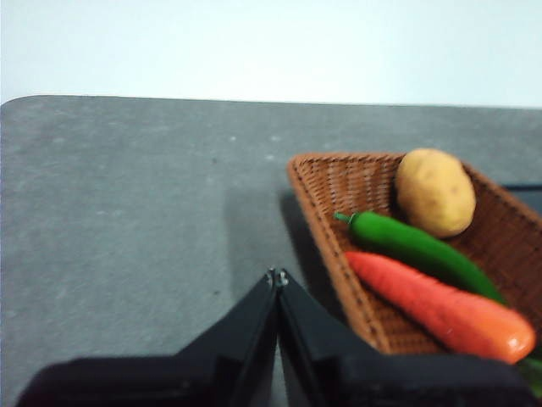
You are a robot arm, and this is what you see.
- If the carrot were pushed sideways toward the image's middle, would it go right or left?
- left
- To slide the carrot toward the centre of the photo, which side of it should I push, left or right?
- right
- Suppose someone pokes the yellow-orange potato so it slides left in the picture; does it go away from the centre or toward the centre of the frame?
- toward the centre
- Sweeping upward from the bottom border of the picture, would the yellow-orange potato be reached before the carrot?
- no
